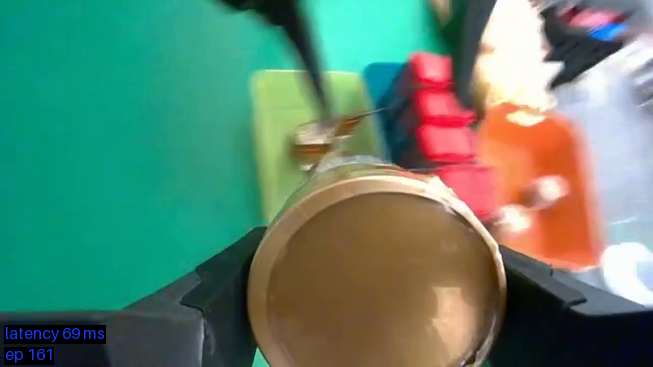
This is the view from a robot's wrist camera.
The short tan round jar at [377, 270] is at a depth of 3.1 inches.
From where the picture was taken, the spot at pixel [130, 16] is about 15.7 inches away.
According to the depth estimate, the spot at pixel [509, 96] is 19.3 inches from the camera.
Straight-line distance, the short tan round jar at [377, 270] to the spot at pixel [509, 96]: 20.0 inches.
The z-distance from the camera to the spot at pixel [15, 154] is 12.3 inches.
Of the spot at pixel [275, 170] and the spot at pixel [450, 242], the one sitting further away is the spot at pixel [275, 170].
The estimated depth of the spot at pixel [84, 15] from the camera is 15.0 inches.
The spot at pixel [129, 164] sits 13.4 inches from the camera.
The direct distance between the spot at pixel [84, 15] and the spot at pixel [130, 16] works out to 1.8 inches.
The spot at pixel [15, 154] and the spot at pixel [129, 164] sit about 3.8 inches from each other.
